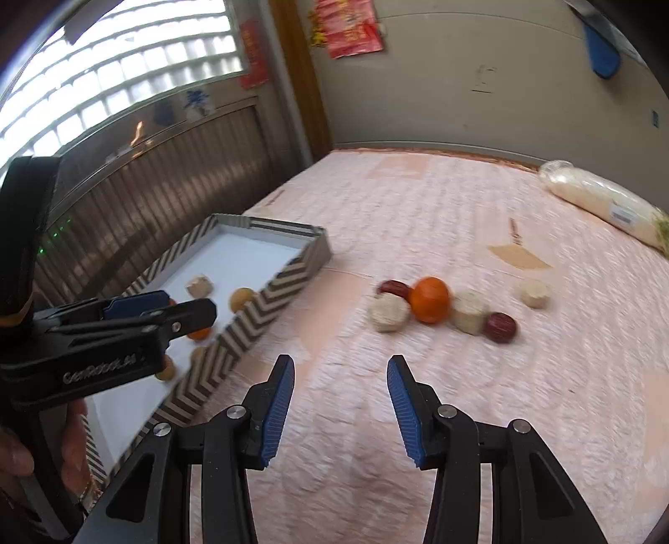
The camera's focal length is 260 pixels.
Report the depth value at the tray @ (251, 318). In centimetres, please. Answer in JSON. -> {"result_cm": 19.9}
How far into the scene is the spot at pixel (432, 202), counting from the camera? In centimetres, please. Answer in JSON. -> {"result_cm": 31.8}
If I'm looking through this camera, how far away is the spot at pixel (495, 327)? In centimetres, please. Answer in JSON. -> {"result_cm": 16.0}
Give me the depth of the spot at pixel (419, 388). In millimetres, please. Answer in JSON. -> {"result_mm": 88}
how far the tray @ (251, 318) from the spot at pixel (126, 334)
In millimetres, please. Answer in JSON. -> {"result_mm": 126}
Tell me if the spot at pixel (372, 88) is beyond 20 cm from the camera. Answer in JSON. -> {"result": true}
